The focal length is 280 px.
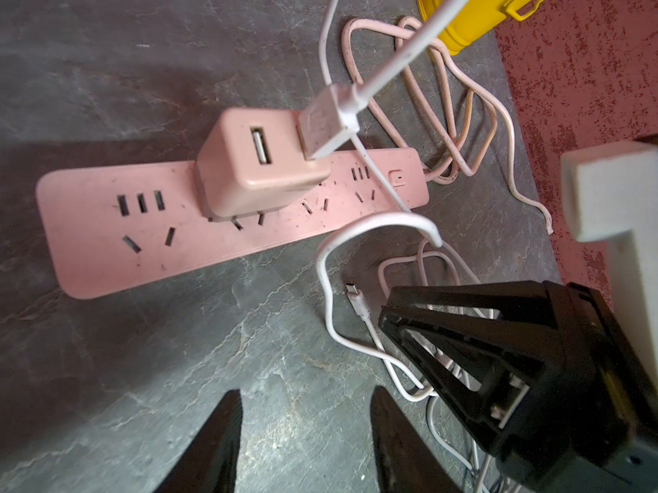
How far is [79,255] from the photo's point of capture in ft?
0.294

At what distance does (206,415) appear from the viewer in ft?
0.434

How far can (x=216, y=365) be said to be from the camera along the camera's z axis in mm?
138

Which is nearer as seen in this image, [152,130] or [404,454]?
[404,454]

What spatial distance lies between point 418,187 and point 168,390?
0.670 ft

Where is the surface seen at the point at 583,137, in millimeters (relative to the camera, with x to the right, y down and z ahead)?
(409, -166, 485)

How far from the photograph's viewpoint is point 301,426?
0.164m

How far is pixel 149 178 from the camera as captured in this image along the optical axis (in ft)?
0.346

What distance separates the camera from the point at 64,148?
0.362ft

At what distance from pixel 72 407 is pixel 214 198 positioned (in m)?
0.097

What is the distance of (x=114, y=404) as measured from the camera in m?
0.111

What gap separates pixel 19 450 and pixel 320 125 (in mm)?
153

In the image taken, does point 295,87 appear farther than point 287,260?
Yes

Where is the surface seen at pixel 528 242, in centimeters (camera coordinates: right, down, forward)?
(28.3, -0.6, 42.4)

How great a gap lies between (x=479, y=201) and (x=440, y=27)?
0.322m

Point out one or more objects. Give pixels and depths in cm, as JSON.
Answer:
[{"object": "pink power strip", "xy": [153, 239], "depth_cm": 10.4}, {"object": "pink charger", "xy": [256, 171], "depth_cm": 8.7}]

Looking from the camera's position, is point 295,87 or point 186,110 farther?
point 295,87

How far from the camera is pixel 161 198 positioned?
0.353ft
